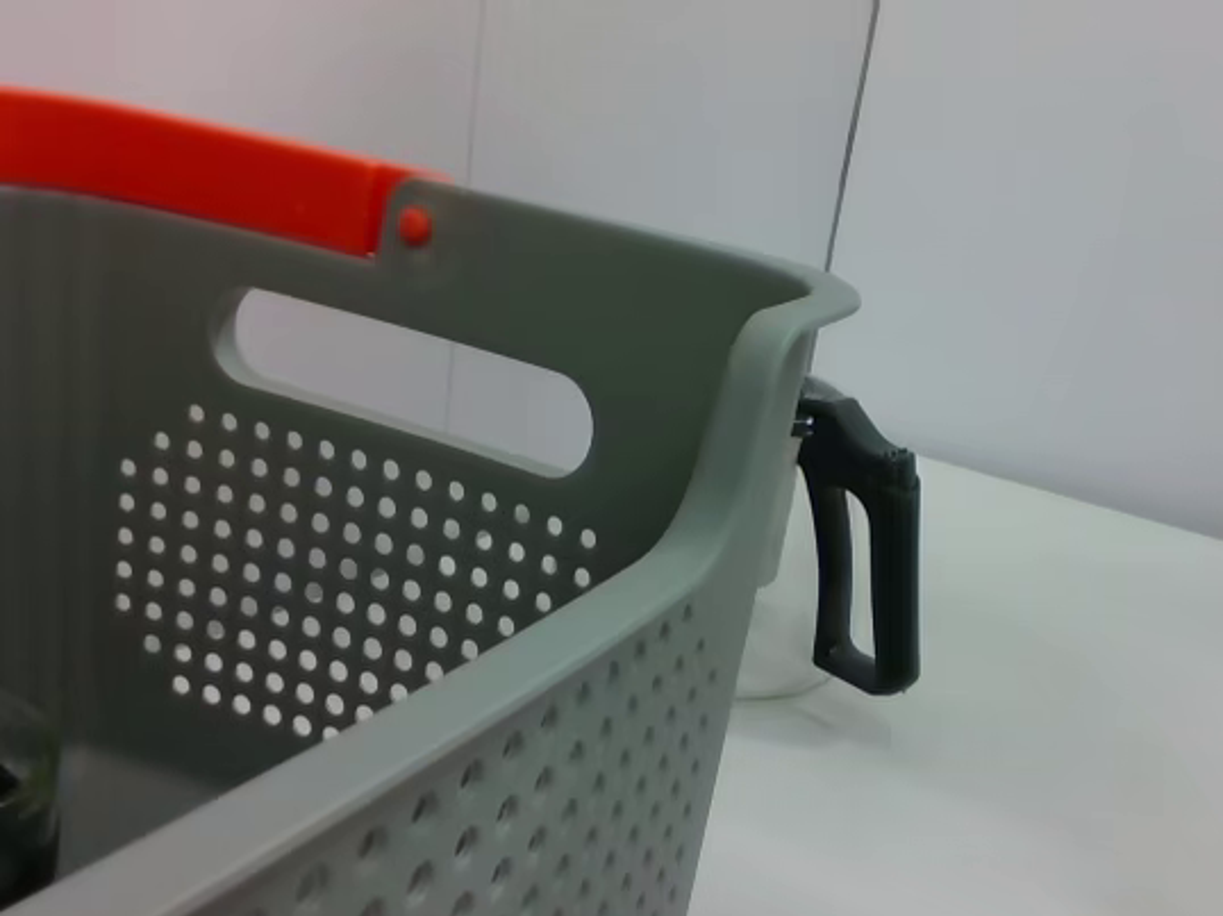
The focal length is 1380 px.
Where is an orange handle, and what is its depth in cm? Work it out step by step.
Position in the image: (205, 157)
Edges: (191, 215), (210, 124)
Span in pixels = √((210 − 191)² + (215 − 124)²) = 93 px
True span ≈ 2.4 cm
Depth = focal length × true span ÷ span in pixels = 1380 × 2.4 ÷ 93 = 35.6 cm
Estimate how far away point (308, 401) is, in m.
0.368
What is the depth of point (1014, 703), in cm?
56.5
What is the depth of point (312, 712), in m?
0.389
